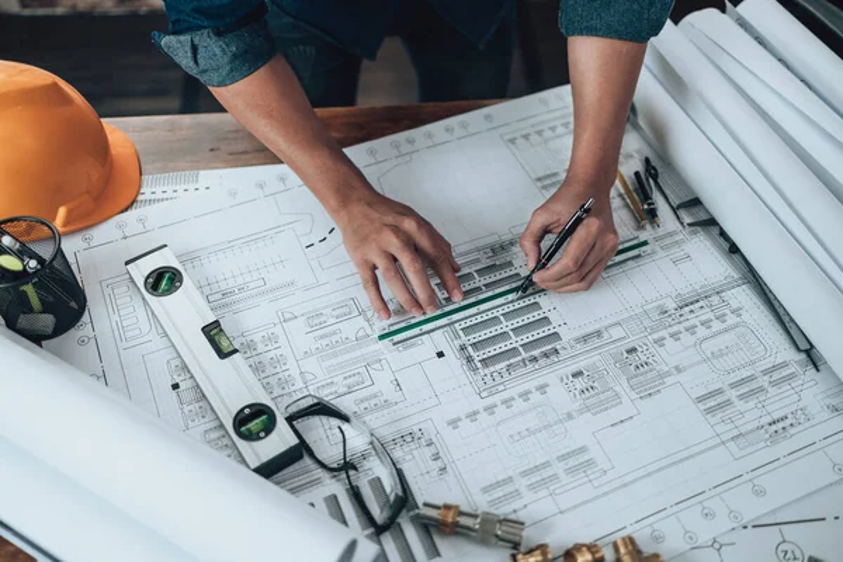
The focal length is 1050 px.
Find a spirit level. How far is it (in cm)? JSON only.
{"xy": [214, 364], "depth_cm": 104.9}
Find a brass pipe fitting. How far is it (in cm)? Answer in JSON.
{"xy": [474, 524], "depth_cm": 95.4}
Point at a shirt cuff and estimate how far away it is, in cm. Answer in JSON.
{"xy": [219, 52], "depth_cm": 109.7}
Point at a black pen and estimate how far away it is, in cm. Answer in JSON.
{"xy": [557, 245], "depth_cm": 110.6}
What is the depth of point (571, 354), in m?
1.083
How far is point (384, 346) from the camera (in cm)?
108.6
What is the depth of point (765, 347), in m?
1.091
